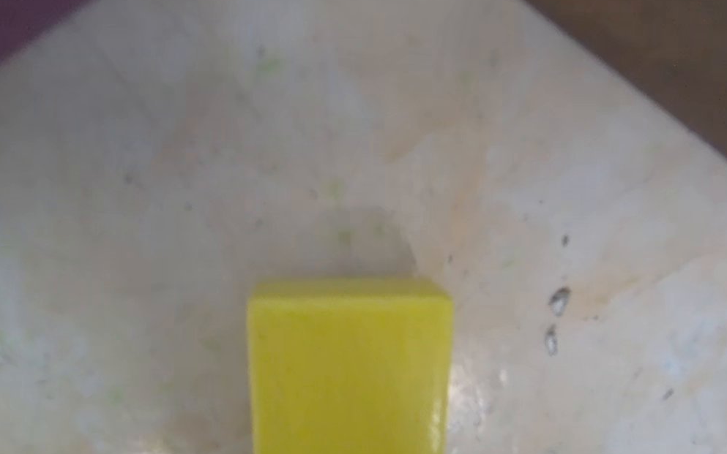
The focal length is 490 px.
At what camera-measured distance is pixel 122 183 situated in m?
0.072

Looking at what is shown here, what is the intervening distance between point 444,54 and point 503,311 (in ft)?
0.130

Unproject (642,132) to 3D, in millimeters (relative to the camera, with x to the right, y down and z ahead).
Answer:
(44, -13, 85)

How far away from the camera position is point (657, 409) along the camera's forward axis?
0.312ft

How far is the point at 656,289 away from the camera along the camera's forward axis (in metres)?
0.090

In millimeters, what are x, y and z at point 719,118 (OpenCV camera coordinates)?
(51, -14, 79)

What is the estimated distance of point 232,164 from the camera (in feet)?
0.244

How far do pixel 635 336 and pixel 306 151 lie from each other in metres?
0.067

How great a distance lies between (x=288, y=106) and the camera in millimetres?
75

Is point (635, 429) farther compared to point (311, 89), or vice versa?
point (635, 429)

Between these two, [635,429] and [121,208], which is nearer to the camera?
[121,208]

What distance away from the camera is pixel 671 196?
0.287 ft

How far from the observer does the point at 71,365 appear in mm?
75

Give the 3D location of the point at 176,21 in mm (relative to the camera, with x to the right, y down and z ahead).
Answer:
(-25, -25, 71)

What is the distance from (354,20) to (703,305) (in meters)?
0.076

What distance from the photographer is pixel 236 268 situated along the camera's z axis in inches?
3.03

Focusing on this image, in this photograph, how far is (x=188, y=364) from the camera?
3.06 inches

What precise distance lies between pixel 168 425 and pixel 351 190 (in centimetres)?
4.9

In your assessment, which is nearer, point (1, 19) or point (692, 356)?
point (1, 19)

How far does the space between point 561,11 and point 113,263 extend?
0.073 metres
